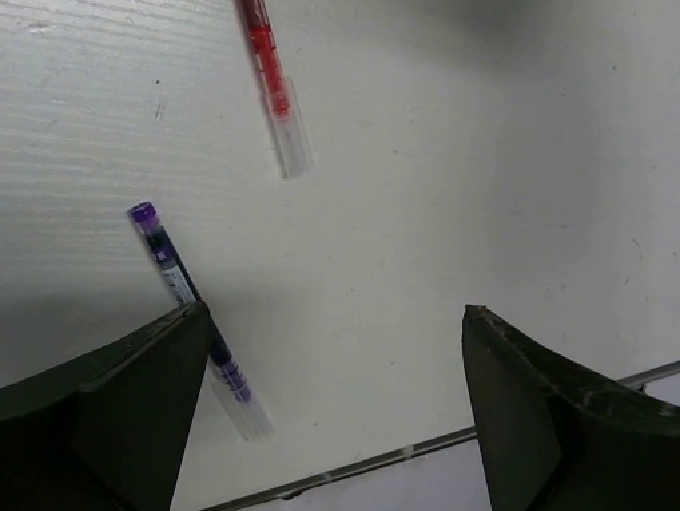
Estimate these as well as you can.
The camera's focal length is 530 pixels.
1. How far from the camera would you say the spot at (x=162, y=391) is (inches)?
From the lens, the spot at (x=162, y=391) is about 4.6 in away.
2. What is the distance between the camera and the spot at (x=649, y=70) (inches)?
The depth at the spot at (x=649, y=70) is 15.6 in.
3. For this image, determine the depth of the spot at (x=115, y=12). Give it in inches.
From the viewpoint of this photo, the spot at (x=115, y=12) is 7.7 in away.
4. Give me the range from the camera to the spot at (x=437, y=392). Give it in inches.
The distance between the lens and the spot at (x=437, y=392) is 14.2 in.
